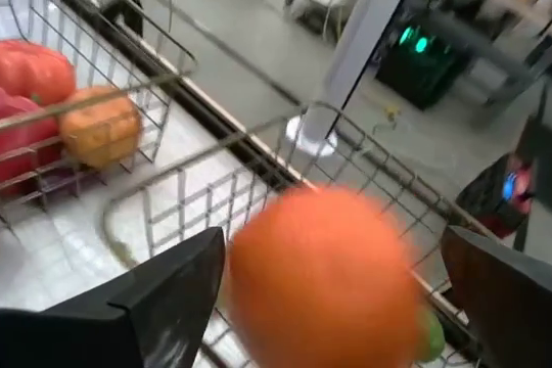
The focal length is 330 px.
Question: To line the hand up with the orange ball-shaped fruit at pixel x=323, y=302, how far left or right, and how far up or down?
Answer: left 0.5 centimetres, down 0.6 centimetres

